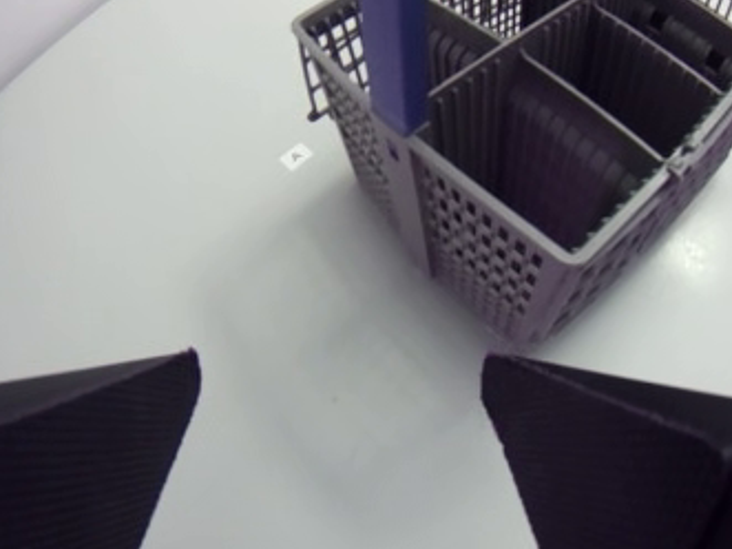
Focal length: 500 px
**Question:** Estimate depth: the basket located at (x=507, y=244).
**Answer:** ~0.155 m.

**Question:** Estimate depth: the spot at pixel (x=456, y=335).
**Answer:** ~0.246 m.

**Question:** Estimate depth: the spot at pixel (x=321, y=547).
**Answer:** ~0.215 m.

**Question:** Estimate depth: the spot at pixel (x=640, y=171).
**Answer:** ~0.156 m.

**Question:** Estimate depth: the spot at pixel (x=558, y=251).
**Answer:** ~0.135 m.

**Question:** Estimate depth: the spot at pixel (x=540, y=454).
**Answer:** ~0.087 m.

